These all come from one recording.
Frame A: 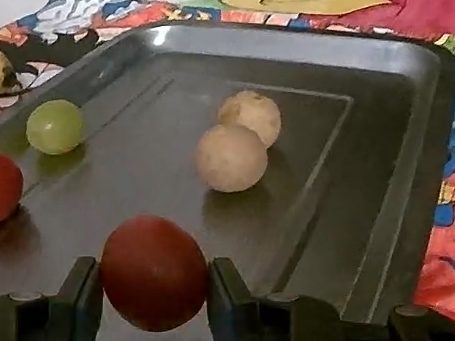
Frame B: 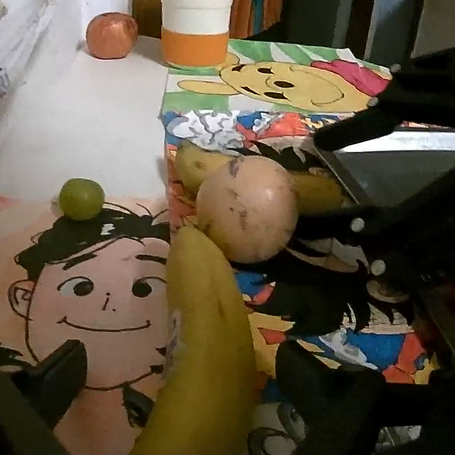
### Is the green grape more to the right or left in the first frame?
left

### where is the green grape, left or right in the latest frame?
left

